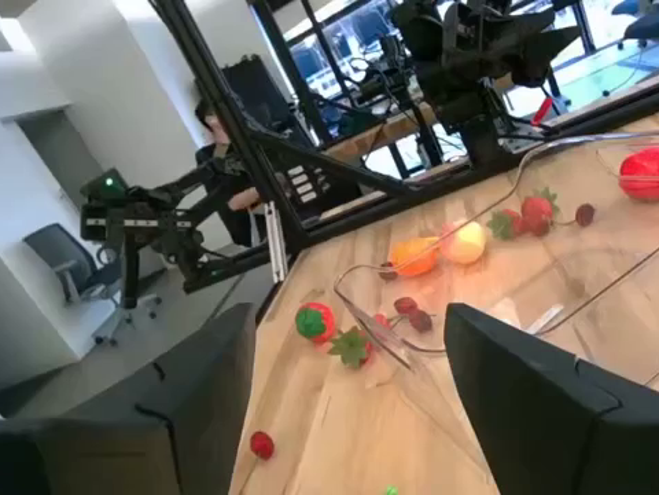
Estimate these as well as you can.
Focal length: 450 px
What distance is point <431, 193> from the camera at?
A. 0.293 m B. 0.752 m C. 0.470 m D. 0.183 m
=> B.
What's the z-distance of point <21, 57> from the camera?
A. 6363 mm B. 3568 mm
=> B.
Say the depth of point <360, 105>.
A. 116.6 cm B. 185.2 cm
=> B.
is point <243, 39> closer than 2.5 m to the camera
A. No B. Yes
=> A.
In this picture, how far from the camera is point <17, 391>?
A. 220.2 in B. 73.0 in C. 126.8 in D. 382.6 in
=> C.
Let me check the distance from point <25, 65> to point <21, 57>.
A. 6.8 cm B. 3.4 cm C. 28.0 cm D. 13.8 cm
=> A.
